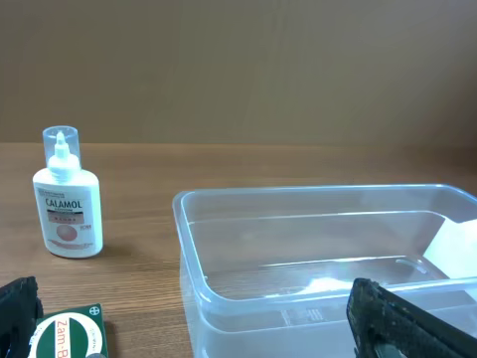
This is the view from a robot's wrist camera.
To face the green Zam-Buk box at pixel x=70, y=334 head-on, the hand should translate 9.2 cm to the left and 13.5 cm down.
Along the gripper's pointing direction, the green Zam-Buk box lies ahead of the fingertips by 9.2 cm.
Only counting the approach direction, the small Calamol bottle is forward of the fingertip plane by 19.1 cm.
Relative to the camera, the container at pixel x=281, y=244 sits at a depth of 34.8 cm.
